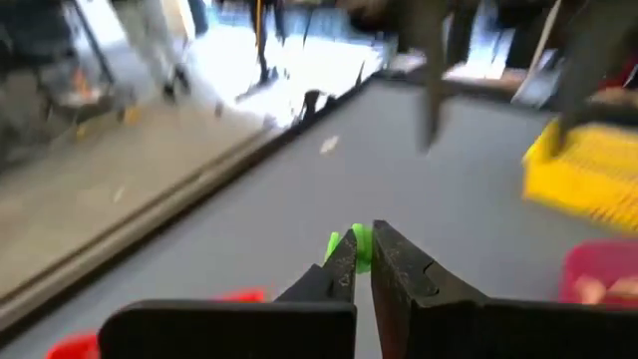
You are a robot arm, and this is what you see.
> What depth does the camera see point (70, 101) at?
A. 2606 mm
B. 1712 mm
A
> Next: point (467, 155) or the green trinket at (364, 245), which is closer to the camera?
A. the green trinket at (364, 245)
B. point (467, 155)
A
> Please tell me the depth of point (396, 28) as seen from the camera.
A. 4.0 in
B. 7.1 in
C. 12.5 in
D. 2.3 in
B
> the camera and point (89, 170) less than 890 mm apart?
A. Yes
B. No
B
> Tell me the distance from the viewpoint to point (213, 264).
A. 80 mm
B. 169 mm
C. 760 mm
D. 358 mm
D
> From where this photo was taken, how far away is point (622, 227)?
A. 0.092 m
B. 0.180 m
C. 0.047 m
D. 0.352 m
D
